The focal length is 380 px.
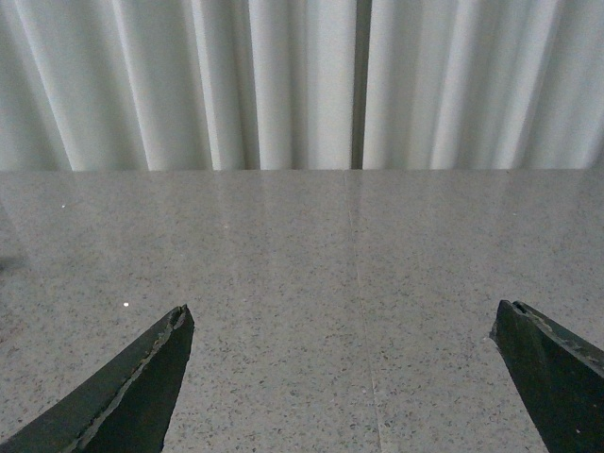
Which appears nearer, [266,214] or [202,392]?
[202,392]

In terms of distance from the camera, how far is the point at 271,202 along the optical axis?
528mm

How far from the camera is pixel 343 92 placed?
0.580 metres

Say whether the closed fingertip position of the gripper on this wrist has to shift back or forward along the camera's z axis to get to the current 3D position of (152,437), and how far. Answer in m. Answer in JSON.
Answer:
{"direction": "back", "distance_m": 0.021}

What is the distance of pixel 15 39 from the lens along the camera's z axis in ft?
1.954

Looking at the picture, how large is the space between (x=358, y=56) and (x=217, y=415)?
0.522 m

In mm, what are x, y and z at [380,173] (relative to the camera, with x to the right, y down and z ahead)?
(130, -96, 621)

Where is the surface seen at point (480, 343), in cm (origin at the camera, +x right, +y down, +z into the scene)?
(14.0, 8.9, 29.4)

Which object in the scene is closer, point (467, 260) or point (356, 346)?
point (356, 346)

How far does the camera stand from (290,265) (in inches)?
15.45

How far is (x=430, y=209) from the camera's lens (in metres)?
0.500

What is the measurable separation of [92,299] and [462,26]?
585 millimetres

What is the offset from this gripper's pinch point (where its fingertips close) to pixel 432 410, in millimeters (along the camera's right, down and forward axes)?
(77, 95, 144)

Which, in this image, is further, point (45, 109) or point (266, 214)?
point (45, 109)

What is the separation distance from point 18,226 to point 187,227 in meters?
0.223

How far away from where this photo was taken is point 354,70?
0.567m

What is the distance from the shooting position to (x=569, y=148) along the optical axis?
0.626 m

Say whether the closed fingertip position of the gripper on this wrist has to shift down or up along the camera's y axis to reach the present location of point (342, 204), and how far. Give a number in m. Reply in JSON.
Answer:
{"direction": "up", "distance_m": 0.059}

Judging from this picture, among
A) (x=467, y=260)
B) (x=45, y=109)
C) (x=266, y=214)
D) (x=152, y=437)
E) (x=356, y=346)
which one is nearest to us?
(x=152, y=437)

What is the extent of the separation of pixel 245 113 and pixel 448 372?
0.522 m

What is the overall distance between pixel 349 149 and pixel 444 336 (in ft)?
1.299

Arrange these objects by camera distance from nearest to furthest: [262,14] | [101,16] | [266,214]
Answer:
1. [266,214]
2. [262,14]
3. [101,16]

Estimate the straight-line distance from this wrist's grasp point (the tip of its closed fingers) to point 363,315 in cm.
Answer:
23.4

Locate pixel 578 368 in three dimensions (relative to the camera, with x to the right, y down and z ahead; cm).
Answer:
(5.5, 2.7, 7.4)

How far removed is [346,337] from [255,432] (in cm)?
10.3

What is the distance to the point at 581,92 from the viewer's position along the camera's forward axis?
22.95 inches

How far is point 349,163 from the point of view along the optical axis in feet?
2.101
